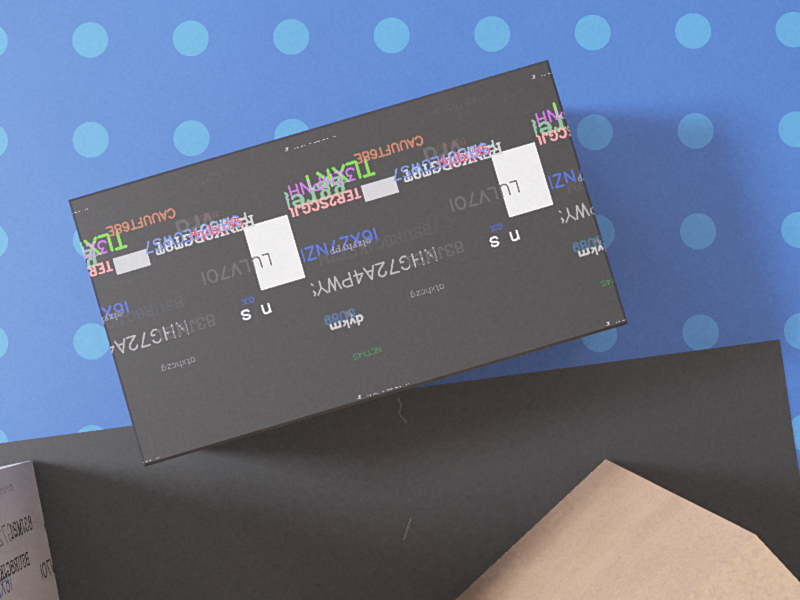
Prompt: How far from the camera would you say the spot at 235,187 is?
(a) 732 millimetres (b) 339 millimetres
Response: (b)

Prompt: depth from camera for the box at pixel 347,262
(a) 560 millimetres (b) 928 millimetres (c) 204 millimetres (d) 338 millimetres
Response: (d)

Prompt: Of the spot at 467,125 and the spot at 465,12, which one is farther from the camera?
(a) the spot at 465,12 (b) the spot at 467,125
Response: (a)

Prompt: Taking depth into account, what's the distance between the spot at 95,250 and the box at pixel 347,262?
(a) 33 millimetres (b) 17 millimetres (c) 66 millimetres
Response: (c)

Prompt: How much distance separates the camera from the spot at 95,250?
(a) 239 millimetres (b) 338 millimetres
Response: (b)

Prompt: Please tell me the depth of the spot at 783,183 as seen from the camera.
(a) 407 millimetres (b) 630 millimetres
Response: (a)

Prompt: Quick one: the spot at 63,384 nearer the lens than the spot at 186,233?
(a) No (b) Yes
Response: (a)

